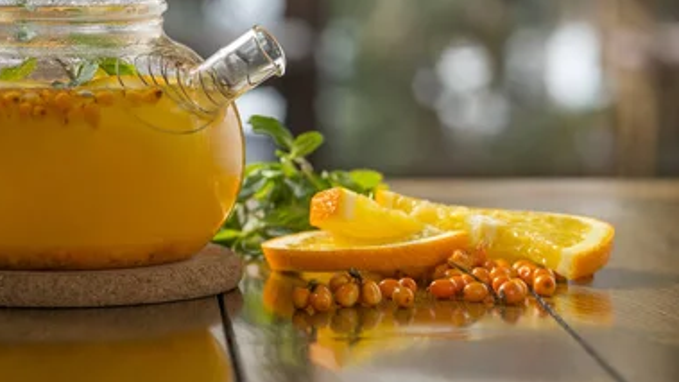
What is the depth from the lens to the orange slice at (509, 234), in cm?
94.0
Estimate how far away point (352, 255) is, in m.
0.904
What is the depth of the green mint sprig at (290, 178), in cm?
99.5
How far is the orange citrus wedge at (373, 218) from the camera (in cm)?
91.0
